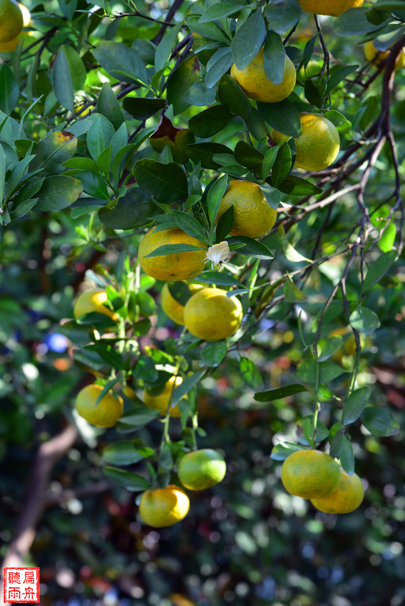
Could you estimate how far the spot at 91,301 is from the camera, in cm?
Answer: 87.3 cm.
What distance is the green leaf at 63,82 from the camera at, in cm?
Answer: 70.5 cm.
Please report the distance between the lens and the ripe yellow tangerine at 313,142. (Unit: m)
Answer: 0.580 m.
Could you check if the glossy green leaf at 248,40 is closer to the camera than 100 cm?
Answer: Yes.
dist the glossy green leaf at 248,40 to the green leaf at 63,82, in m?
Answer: 0.255 m.
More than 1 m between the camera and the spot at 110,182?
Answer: No.
